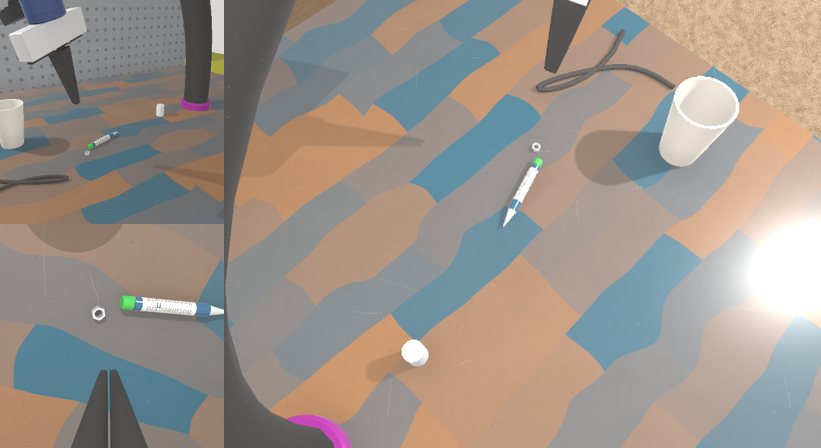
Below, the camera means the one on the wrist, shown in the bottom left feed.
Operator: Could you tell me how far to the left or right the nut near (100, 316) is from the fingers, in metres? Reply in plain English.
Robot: Maybe 0.006 m to the left.
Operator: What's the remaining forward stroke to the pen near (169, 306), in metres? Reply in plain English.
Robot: 0.122 m or so.
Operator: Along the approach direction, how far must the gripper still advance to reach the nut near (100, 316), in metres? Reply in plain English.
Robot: About 0.118 m, forward only.
